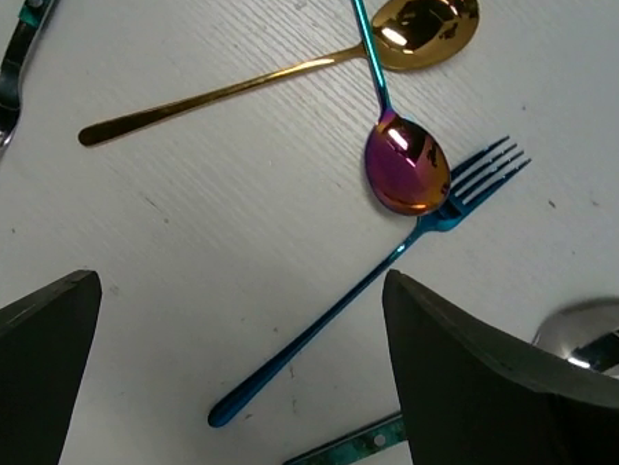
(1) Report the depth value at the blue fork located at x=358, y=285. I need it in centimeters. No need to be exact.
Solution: about 29 centimeters
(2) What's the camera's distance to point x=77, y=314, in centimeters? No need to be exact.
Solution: about 13 centimeters
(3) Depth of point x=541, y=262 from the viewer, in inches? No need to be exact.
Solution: about 11 inches
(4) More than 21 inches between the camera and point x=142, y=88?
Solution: no
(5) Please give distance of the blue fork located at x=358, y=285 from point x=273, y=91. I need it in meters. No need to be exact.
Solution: about 0.11 meters
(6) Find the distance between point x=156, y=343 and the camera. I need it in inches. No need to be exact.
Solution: about 11 inches
